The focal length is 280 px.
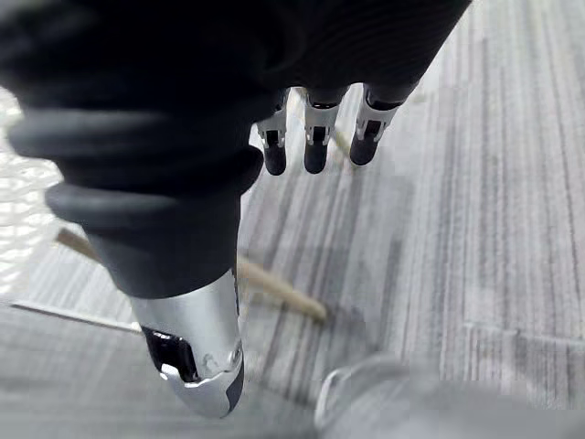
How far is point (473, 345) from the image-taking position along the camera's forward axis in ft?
1.158

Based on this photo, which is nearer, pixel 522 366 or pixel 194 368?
pixel 194 368

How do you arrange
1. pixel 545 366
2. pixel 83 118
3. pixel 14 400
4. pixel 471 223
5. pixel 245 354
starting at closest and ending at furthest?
pixel 83 118 < pixel 14 400 < pixel 545 366 < pixel 471 223 < pixel 245 354

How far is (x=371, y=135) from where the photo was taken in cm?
15.6

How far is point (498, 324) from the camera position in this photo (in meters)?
0.349

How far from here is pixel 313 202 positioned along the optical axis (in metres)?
0.641

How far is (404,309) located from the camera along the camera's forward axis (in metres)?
0.420

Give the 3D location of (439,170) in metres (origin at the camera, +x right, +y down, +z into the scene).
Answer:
(0.278, -0.103, 0.494)

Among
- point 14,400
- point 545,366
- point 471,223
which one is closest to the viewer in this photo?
point 14,400

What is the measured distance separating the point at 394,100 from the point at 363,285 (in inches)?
15.88

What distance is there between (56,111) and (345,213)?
0.555 meters

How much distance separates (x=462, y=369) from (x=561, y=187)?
28.3cm

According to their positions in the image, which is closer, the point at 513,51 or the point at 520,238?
the point at 520,238

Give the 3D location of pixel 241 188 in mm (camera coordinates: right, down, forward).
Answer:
(-9, -8, 58)

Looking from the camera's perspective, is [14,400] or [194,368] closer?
[194,368]

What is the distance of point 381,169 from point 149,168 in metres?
0.581

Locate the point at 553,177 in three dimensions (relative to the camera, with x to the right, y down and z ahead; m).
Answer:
(0.382, -0.071, 0.386)

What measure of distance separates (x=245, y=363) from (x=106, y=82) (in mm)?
587

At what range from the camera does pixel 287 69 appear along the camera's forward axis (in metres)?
0.062

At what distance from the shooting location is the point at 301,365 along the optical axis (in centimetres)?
47.4

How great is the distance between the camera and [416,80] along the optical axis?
0.089m

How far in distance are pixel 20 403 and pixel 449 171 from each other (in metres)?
0.598

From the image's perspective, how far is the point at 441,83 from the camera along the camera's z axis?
58.3cm
